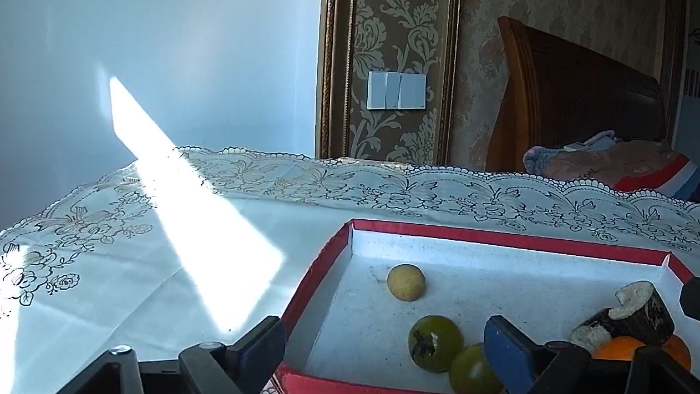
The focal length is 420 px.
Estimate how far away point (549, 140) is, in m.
1.273
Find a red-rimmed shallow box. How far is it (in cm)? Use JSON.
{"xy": [348, 361], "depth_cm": 24.3}
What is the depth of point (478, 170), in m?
1.323
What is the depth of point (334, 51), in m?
0.821
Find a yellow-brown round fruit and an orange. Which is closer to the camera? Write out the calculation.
Yellow-brown round fruit: pixel (406, 283), depth ≈ 29.9 cm
Orange: pixel (678, 345), depth ≈ 20.9 cm
Compare the depths: 20.9 < 29.9
Answer: orange
